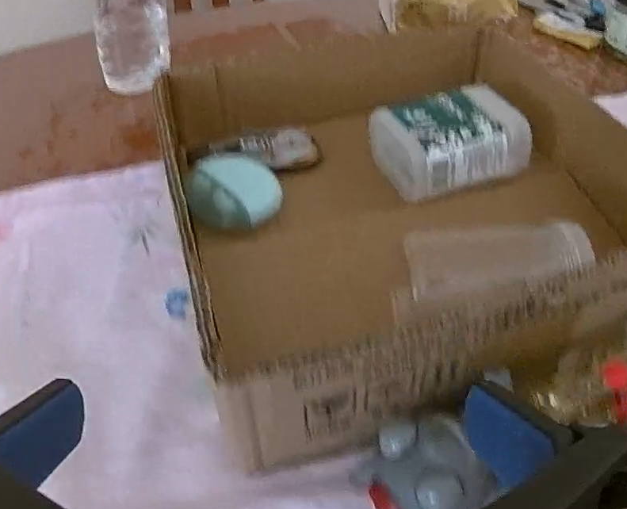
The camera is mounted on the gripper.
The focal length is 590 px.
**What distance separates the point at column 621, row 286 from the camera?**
0.234m.

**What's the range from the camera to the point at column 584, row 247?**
0.250m.

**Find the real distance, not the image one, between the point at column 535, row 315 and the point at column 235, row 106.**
0.255m.

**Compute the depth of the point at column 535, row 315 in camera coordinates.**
0.221m.

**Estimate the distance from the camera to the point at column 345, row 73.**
0.404m.

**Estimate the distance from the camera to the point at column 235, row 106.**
0.392m.

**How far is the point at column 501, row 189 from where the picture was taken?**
0.352m.

